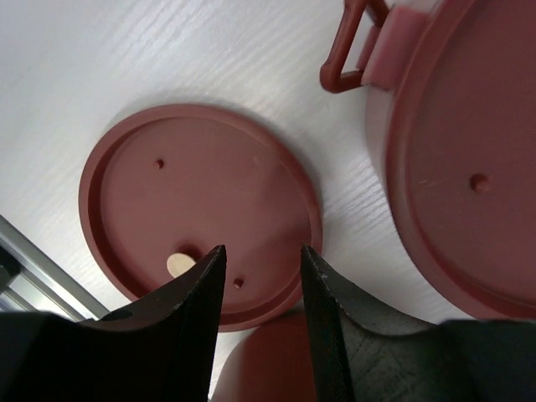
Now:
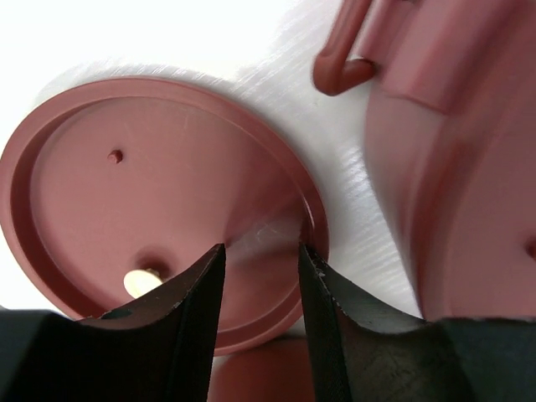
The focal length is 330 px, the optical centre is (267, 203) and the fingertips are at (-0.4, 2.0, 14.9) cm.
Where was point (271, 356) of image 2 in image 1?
[291, 328]
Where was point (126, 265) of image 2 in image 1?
[167, 250]
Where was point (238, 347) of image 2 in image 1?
[259, 320]
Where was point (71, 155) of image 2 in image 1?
[130, 164]
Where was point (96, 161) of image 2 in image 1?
[145, 169]
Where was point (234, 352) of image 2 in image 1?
[260, 324]
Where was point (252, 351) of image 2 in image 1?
[273, 322]
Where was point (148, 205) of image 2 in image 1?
[186, 199]
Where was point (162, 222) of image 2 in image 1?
[196, 213]
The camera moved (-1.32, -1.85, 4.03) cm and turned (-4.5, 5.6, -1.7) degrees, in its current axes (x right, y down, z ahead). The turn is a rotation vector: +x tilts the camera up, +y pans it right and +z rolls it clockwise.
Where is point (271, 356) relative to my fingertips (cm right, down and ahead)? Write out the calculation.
Same point in image 1: (291, 328)
Lens distortion: small
Without the rotation = (291, 328) rotated by (4.5, -5.6, 1.7) degrees = (255, 299)
Parallax in y = 299 - 356 = -57 px
Pixels from centre = 299 - 203 = 96 px
Depth = (focal length * move down - pixels from centre * move ahead) / parallax = (330 * (-1.85) - 96 * 4.03) / (-57) = (-610.5 - 386.88) / (-57) = -997.38 / (-57) = 17.5 cm
Right of the camera = (x - centre x) * depth / focal length = (271 - 267) * 17.5 / 330 = 0.2 cm
Down from the camera = (y - centre y) * depth / focal length = (356 - 203) * 17.5 / 330 = 8.1 cm
Offset = (right, down, depth) - fingertips = (0.2, 8.1, 17.5) - (-0.4, 2.0, 14.9) = (0.6, 6.1, 2.6) cm
Between the fingers? no
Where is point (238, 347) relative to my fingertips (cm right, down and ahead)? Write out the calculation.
Same point in image 1: (259, 320)
Lens distortion: small
Without the rotation = (259, 320) rotated by (4.5, -5.6, 1.7) degrees = (224, 292)
Parallax in y = 292 - 347 = -55 px
Pixels from centre = 292 - 203 = 89 px
Depth = (focal length * move down - pixels from centre * move ahead) / parallax = (330 * (-1.85) - 89 * 4.03) / (-55) = (-610.5 - 358.67) / (-55) = -969.17 / (-55) = 17.6 cm
Right of the camera = (x - centre x) * depth / focal length = (238 - 267) * 17.6 / 330 = -1.5 cm
Down from the camera = (y - centre y) * depth / focal length = (347 - 203) * 17.6 / 330 = 7.7 cm
Offset = (right, down, depth) - fingertips = (-1.5, 7.7, 17.6) - (-0.4, 2.0, 14.9) = (-1.1, 5.7, 2.7) cm
Between the fingers? no
